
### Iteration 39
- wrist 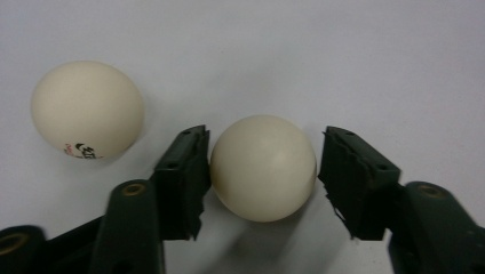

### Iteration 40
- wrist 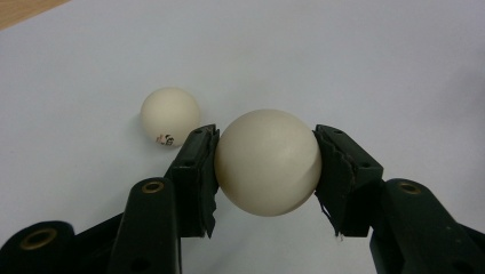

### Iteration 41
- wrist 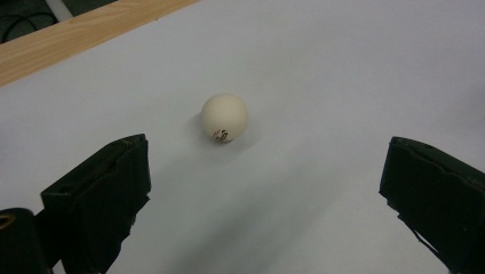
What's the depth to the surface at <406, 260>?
182mm.
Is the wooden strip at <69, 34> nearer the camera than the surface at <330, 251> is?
No.
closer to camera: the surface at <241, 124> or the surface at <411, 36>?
The surface at <241, 124>.
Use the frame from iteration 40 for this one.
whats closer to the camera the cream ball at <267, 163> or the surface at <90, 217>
The cream ball at <267, 163>.
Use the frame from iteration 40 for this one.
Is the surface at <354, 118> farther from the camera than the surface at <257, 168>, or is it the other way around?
The surface at <354, 118>.
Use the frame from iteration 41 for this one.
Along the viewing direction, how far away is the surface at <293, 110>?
244mm.
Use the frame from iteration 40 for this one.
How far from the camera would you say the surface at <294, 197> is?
84mm.
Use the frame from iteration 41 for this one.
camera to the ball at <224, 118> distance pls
196mm.
